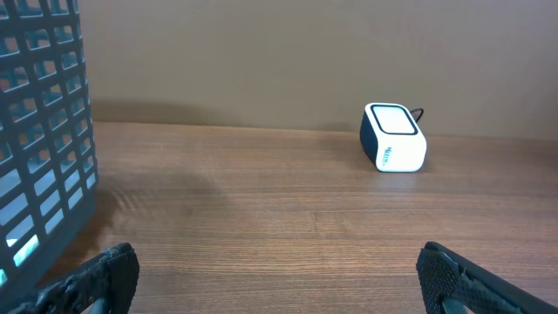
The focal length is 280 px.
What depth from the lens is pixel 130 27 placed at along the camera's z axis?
52.7cm

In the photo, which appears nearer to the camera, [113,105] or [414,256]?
[414,256]

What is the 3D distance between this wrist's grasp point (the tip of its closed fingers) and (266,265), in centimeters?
22.5

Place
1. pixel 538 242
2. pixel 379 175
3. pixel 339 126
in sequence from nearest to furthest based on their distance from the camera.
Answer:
pixel 538 242, pixel 379 175, pixel 339 126

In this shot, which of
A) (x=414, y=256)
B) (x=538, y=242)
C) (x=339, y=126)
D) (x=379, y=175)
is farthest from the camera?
(x=339, y=126)

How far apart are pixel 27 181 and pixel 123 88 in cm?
40.2

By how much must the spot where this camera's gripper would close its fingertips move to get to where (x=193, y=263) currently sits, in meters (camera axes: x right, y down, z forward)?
(-0.091, 0.078, 0.203)

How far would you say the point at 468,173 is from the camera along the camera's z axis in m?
0.511

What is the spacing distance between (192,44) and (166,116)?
16.7 centimetres

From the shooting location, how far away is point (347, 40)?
0.553m

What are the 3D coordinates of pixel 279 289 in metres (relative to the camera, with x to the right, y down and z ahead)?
(-0.001, 0.130, 0.279)

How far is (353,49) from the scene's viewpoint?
1.844 feet

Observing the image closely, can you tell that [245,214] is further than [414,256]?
Yes

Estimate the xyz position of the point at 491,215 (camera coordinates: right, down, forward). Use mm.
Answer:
(307, 83, 408)

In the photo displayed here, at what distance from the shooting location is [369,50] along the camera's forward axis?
56.3cm

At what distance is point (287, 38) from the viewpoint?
0.547 m

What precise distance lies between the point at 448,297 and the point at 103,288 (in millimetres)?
97

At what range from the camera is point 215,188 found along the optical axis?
1.378 ft

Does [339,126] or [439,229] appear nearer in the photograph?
[439,229]

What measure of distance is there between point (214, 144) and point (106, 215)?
0.233 metres

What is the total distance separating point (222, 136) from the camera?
58.0 centimetres

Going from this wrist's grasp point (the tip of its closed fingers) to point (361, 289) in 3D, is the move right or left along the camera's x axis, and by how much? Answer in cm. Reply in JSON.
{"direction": "right", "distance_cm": 8.3}

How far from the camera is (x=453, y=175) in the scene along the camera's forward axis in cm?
50.1

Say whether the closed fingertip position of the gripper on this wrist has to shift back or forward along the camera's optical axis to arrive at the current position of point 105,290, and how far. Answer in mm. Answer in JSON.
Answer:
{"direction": "back", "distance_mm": 17}

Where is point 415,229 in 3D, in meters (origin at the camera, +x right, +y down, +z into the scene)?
(0.177, 0.094, 0.370)

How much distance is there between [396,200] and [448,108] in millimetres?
338

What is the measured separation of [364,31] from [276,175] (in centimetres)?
33.2
